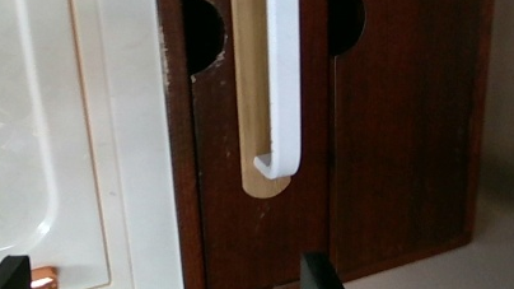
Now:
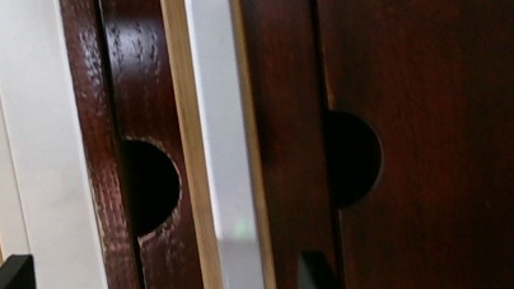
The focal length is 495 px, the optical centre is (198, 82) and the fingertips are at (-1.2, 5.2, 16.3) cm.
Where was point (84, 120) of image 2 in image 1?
out of view
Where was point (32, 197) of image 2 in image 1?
[112, 41]
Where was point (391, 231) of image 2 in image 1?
[366, 72]
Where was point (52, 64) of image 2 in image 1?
out of view
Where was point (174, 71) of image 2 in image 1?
out of view
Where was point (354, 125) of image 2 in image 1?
out of view
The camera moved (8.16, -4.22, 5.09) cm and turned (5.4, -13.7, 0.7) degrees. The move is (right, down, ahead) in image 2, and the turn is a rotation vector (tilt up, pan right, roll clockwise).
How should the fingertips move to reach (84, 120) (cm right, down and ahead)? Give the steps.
Match in image 1: out of view, so can't triangulate
Depth ≈ 19.0 cm
Right of the camera = (x - centre x) * depth / focal length = (84 - 198) * 19.0 / 495 = -4.4 cm
Down from the camera = (y - centre y) * depth / focal length = (120 - 82) * 19.0 / 495 = 1.5 cm
Offset = (right, down, depth) - fingertips = (-4.4, 1.5, 19.0) - (-1.2, 5.2, 16.3) = (-3.2, -3.7, 2.7) cm
Between the fingers? no
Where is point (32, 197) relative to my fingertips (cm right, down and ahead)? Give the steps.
Match in image 1: (112, 41)
Lens distortion: small
Without the rotation = (112, 41) rotated by (-5.4, 13.7, -0.7) degrees = (231, 89)
Disparity in x = 231 - 32 = 199 px
Pixels from centre = 231 - 198 = 33 px
Depth = (focal length * move right - pixels from centre * move ahead) / disparity = (495 * 8.16 - 33 * 5.09) / 199 = (4039.2 - 167.97) / 199 = 3871.23 / 199 = 19.5 cm
Right of the camera = (x - centre x) * depth / focal length = (32 - 198) * 19.5 / 495 = -6.5 cm
Down from the camera = (y - centre y) * depth / focal length = (197 - 82) * 19.5 / 495 = 4.5 cm
Offset = (right, down, depth) - fingertips = (-6.5, 4.5, 19.5) - (-1.2, 5.2, 16.3) = (-5.3, -0.7, 3.2) cm
Between the fingers? no
